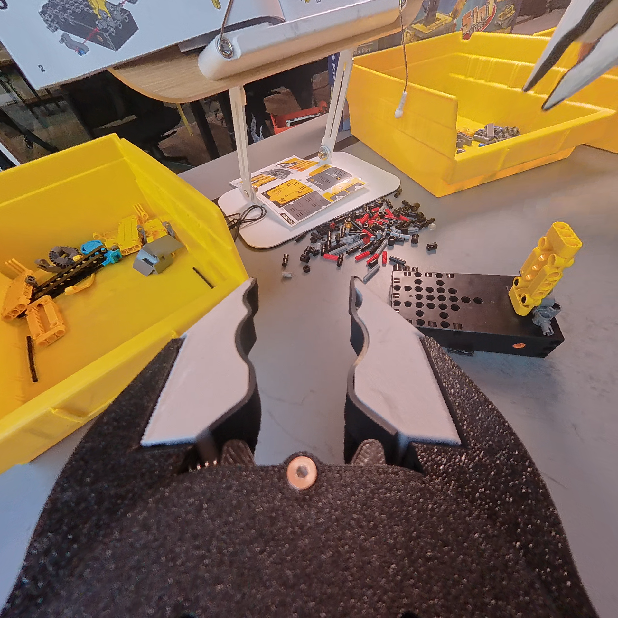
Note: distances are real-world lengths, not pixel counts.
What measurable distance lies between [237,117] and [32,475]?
33.8 centimetres

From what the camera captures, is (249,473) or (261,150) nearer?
(249,473)

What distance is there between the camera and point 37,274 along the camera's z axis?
12.80 inches

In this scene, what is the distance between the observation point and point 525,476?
0.056 m

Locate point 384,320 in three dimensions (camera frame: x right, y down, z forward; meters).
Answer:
(0.030, 0.005, 0.102)

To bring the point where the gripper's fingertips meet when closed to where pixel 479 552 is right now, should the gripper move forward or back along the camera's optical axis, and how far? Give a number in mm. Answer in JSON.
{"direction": "back", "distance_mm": 110}

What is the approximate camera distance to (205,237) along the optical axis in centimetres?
21.5

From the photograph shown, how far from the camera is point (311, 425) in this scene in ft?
0.575

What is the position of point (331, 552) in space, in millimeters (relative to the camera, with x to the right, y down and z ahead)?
(4, 40, 42)

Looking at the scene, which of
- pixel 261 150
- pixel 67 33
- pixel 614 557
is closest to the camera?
pixel 614 557

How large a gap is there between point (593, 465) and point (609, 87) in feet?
1.293

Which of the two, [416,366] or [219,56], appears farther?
[219,56]

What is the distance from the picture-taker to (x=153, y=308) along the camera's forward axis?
261mm

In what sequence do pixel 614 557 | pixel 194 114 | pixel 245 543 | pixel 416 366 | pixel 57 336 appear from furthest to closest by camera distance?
pixel 194 114 > pixel 57 336 > pixel 614 557 > pixel 416 366 > pixel 245 543

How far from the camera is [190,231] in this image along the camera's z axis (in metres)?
0.251

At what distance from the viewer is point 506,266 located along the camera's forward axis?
23.8 centimetres

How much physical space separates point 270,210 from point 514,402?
1.051 ft

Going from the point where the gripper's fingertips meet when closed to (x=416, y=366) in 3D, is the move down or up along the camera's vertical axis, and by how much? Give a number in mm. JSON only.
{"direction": "down", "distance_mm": 33}

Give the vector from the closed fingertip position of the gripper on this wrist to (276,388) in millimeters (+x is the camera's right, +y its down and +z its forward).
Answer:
(-24, 74, 42)

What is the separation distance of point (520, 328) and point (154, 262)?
1.093 feet

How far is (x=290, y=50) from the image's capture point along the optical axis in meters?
0.209

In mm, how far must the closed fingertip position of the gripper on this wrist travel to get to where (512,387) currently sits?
152

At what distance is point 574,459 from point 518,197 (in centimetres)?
27.9

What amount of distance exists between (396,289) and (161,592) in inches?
8.08

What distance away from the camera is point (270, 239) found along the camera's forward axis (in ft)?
1.012

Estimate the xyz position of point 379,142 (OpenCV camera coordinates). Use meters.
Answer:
(0.108, -0.255, 0.397)

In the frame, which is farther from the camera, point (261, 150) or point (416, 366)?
point (261, 150)
